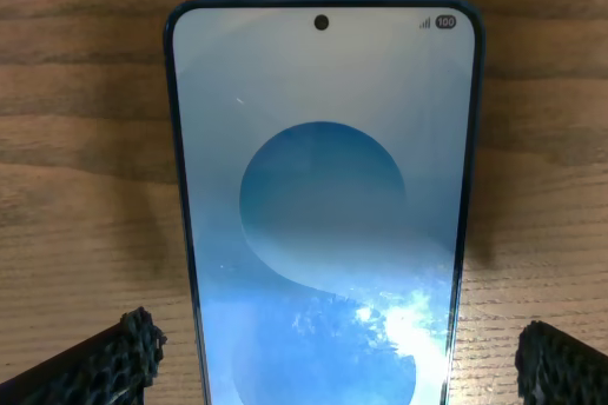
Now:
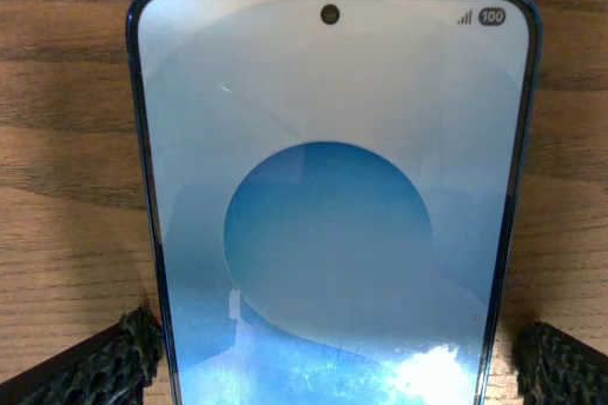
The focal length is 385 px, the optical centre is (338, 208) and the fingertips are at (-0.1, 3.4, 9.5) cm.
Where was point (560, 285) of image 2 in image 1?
[516, 241]
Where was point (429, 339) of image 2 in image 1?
[407, 284]
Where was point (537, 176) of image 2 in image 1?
[492, 149]
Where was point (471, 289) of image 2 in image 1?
[438, 240]
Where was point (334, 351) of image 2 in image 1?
[330, 296]
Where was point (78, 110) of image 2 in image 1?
[121, 102]
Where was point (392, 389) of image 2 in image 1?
[379, 328]
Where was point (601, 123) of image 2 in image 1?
[541, 105]
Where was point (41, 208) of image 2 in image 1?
[89, 184]
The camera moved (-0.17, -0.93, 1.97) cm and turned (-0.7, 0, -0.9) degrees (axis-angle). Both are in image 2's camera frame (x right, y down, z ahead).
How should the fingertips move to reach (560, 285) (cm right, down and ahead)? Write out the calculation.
Match in image 1: (516, 241)
Lens distortion: small
Without the rotation = (516, 241) rotated by (0.7, 0, 0.9) degrees = (515, 239)
Shift in y = 239 - 285 = -46 px
Pixels from centre = 239 - 208 = 31 px
Depth = (focal length * move down - pixels from centre * move ahead) / shift = (385 * (-0.93) - 31 * 1.97) / (-46) = (-358.05 - 61.07) / (-46) = -419.12 / (-46) = 9.1 cm
Right of the camera = (x - centre x) * depth / focal length = (560 - 338) * 9.1 / 385 = 5.2 cm
Down from the camera = (y - centre y) * depth / focal length = (285 - 208) * 9.1 / 385 = 1.8 cm
Offset = (right, down, depth) - fingertips = (5.2, 1.8, 9.1) - (-0.1, 3.4, 9.5) = (5.3, -1.6, -0.4) cm
Would closing now pinch that exact spot? no
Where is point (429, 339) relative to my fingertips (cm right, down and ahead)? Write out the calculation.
Match in image 1: (407, 284)
Lens distortion: small
Without the rotation = (407, 284) rotated by (0.7, 0, 0.9) degrees = (406, 280)
Shift in y = 280 - 339 = -59 px
Pixels from centre = 280 - 208 = 72 px
Depth = (focal length * move down - pixels from centre * move ahead) / shift = (385 * (-0.93) - 72 * 1.97) / (-59) = (-358.05 - 141.84) / (-59) = -499.89 / (-59) = 8.5 cm
Right of the camera = (x - centre x) * depth / focal length = (429 - 338) * 8.5 / 385 = 2.0 cm
Down from the camera = (y - centre y) * depth / focal length = (339 - 208) * 8.5 / 385 = 2.9 cm
Offset = (right, down, depth) - fingertips = (2.0, 2.9, 8.5) - (-0.1, 3.4, 9.5) = (2.1, -0.5, -1.0) cm
Would closing now pinch that exact spot? maybe
